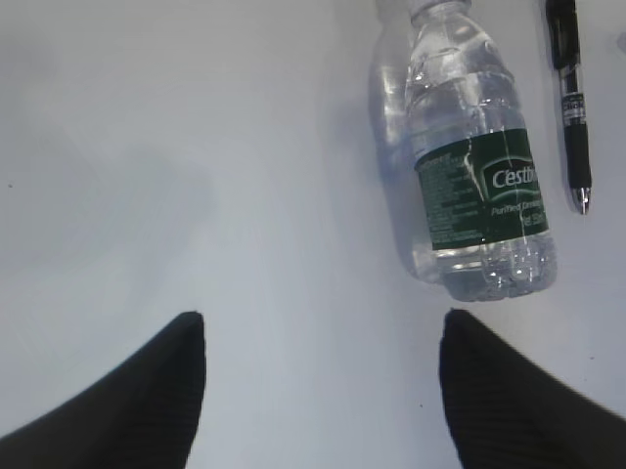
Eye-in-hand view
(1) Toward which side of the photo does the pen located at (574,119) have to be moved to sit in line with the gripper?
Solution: Left.
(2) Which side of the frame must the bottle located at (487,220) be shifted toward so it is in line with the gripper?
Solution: Left.
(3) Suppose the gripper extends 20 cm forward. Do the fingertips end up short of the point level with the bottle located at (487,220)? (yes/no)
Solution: No.
